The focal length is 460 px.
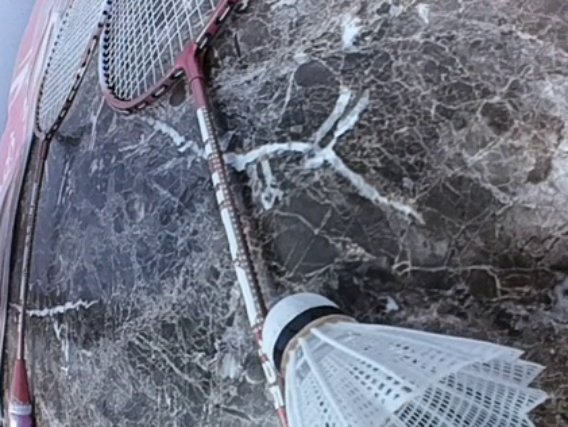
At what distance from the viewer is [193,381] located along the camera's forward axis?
0.629 ft

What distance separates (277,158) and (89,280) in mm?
181

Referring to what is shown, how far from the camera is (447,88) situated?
5.11 inches

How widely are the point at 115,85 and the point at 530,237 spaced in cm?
28.8

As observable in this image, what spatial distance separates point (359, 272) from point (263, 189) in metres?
0.056

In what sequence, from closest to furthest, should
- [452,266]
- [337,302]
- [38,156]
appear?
[452,266], [337,302], [38,156]

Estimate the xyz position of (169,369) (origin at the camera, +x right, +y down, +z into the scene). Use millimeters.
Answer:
(-55, 73, 207)

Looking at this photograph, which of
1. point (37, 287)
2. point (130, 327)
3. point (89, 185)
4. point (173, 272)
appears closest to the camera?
point (173, 272)

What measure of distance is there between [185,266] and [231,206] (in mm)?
49

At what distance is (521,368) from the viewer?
0.100 meters

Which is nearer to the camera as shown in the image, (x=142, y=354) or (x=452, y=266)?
(x=452, y=266)

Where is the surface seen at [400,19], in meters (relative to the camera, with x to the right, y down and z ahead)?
(0.039, -0.067, 0.147)

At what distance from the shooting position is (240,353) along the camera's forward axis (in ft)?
0.569

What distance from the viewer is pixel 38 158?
44.1 centimetres

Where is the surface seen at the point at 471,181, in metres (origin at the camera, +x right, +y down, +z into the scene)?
(0.052, -0.009, 0.120)

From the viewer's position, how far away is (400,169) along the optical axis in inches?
5.41

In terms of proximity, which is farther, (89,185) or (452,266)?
(89,185)

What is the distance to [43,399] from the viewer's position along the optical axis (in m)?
0.340

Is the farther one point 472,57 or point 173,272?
point 173,272

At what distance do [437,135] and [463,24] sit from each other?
3.8 cm

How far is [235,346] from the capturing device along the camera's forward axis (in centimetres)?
17.6

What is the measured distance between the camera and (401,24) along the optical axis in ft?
0.478

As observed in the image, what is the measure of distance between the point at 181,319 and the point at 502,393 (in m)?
0.145
